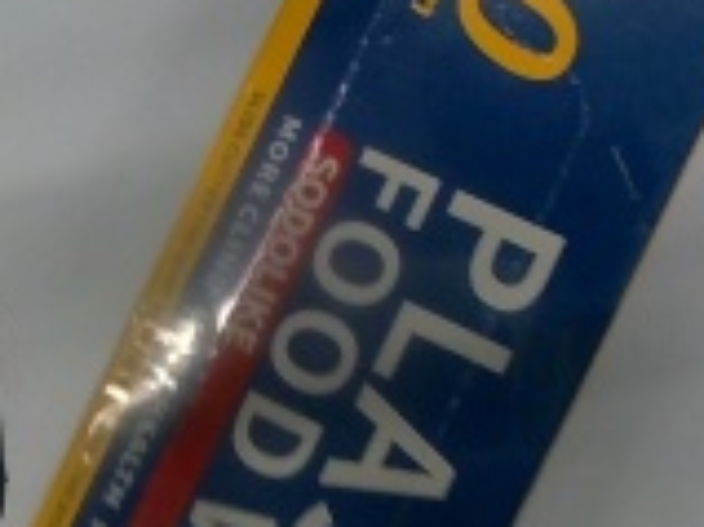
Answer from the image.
Could you work out the distance between pixel (294, 409) and pixel (635, 259), in millimetres? Number only. -> 43
What is the distance between the camera and pixel (635, 259), in millimetres? Number only. -> 112
What's the depth to pixel (484, 493), in millimetres? Number only. -> 110
Estimate the distance from the camera to pixel (648, 520). Report lengths in millimetres. Number only. -> 158
